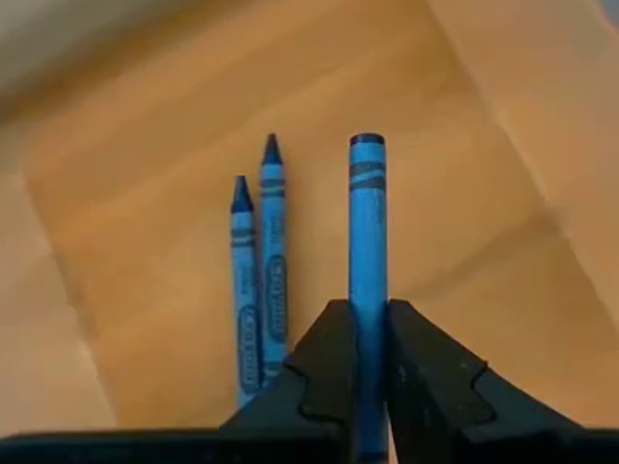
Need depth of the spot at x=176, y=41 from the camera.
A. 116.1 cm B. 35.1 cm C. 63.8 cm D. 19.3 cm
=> D.
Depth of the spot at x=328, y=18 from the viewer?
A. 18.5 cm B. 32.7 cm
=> A.
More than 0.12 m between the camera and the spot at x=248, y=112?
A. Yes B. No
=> A.
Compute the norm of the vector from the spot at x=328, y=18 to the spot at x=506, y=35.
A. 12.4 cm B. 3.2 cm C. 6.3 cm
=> C.
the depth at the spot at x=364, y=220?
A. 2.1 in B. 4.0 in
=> B.
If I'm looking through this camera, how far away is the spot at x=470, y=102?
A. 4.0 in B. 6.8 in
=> B.
